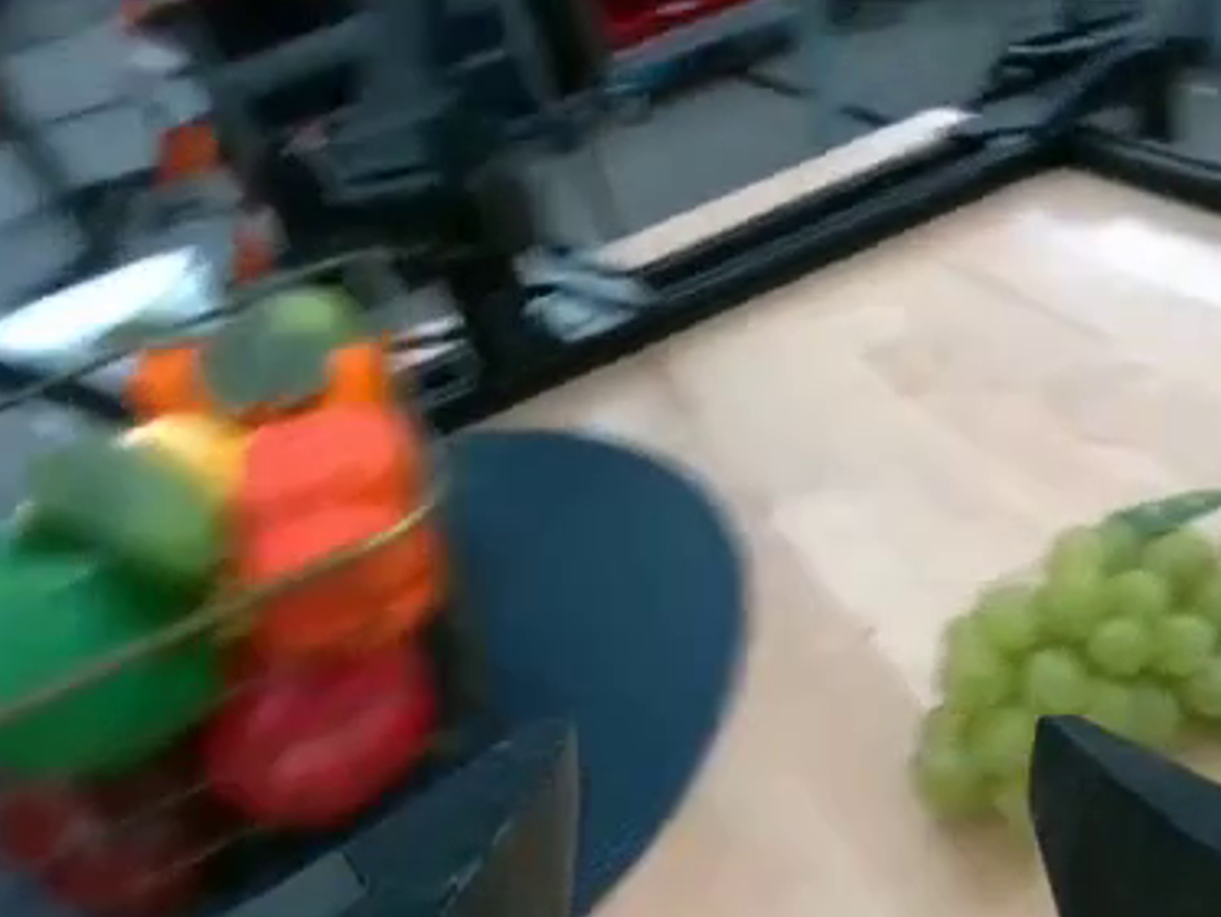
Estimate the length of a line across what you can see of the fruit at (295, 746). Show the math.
True size ≈ 7.4 cm
Edges: (204, 762), (432, 724)
Size in the image = sqrt((432 - 204)^2 + (762 - 724)^2) = 231 px
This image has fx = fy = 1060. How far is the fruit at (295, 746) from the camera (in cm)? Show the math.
Depth = focal length * true size / size in the image = 1060 * 7.4 / 231 = 34.0 cm
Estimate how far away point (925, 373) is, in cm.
51.2
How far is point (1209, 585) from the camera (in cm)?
29.9
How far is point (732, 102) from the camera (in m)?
3.73
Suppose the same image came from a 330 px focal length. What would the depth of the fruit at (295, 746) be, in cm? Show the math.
Depth = focal length * true size / size in the image = 330 * 7.4 / 231 = 10.6 cm
